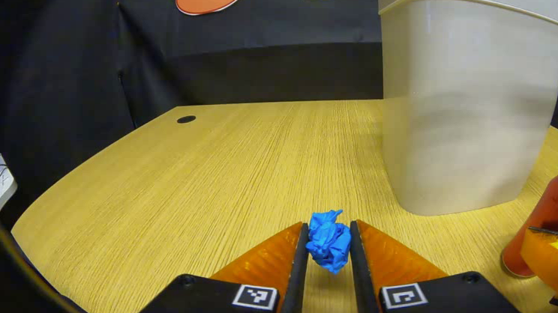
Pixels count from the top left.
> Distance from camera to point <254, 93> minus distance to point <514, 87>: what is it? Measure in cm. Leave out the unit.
54.2
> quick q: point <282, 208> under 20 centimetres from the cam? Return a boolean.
false
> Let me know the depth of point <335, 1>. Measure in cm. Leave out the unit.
49.6
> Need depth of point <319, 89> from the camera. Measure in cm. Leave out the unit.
61.0
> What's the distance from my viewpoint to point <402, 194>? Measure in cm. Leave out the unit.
23.4
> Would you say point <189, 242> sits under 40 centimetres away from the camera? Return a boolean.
true
